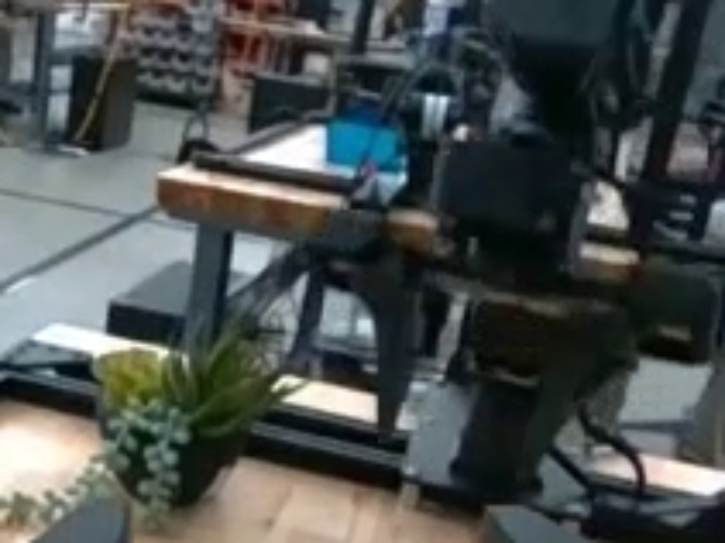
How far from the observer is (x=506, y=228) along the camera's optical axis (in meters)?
0.49

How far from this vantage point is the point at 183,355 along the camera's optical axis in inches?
28.12

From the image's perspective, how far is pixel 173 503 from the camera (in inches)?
27.58

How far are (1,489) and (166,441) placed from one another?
0.11 m

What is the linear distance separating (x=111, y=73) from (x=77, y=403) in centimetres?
506.7

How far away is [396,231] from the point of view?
54.3cm

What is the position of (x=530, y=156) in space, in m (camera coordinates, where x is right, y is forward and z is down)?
(0.070, 0.498, -0.048)

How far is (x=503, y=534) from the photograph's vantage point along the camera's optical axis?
0.324ft

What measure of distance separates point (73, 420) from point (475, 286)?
398 mm

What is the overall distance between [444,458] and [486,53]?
0.37 metres

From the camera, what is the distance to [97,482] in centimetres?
69.8

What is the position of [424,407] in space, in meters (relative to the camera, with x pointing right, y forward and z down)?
(0.044, 0.844, 0.103)

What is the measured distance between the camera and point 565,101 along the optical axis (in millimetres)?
495

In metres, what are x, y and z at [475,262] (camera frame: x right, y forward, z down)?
(0.050, 0.528, -0.003)

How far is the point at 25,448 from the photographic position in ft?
2.46

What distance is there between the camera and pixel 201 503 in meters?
0.72
